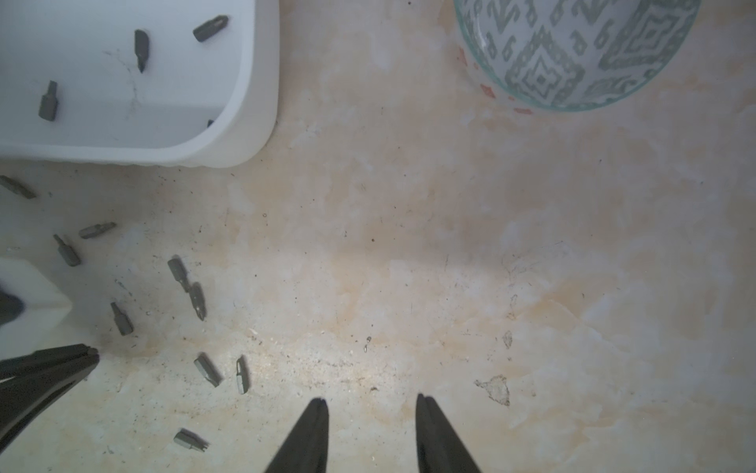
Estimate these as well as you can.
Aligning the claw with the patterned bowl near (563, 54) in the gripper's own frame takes 11.8 cm to the right and 11.4 cm up.
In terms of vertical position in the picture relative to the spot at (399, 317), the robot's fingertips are further down.
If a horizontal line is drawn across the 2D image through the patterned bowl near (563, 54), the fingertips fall below it.
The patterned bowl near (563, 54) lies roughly 21.4 cm from the fingertips.
